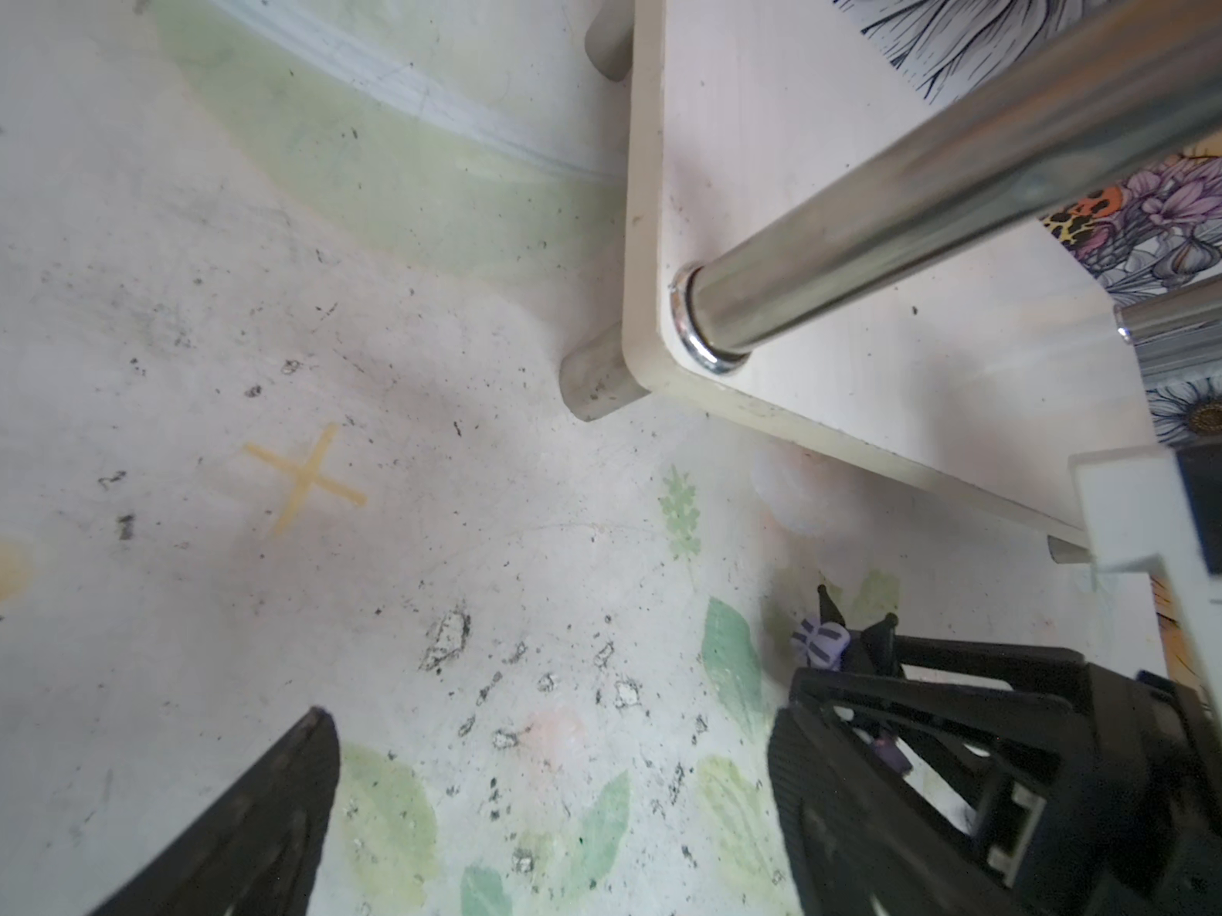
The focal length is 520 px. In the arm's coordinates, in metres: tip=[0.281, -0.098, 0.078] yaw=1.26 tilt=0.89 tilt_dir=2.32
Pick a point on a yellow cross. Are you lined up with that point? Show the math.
Yellow cross: at (307, 474)
Where the gripper would land if it went straight down: (432, 696)
Offset right in the image ≈ -0.039 m
Offset up in the image ≈ 0.056 m
Image right, in the arm's axes = (cos(yaw), sin(yaw)) = (cos(1.26), sin(1.26)) = (0.306, 0.952)
Image up, in the arm's axes = (-sin(yaw), cos(yaw)) = (-0.952, 0.306)
Move = offset right · image right + offset up · image up = -0.039 · (0.306, 0.952) + 0.056 · (-0.952, 0.306) = (-0.065, -0.020) m
New position = tip + move = (0.281, -0.098) + (-0.065, -0.020) = (0.216, -0.118) m
Distance to move = √((-0.065)² + (-0.020)²) = 0.068 m
Lined up (within 0.02 m)? 0.068 ≥ 0.02, so no
